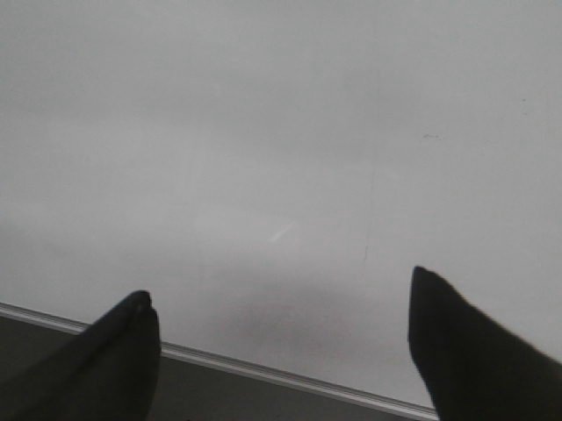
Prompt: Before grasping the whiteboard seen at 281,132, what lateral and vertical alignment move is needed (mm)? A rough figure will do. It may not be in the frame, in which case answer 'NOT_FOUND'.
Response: Left: 2 millimetres, up: 13 millimetres

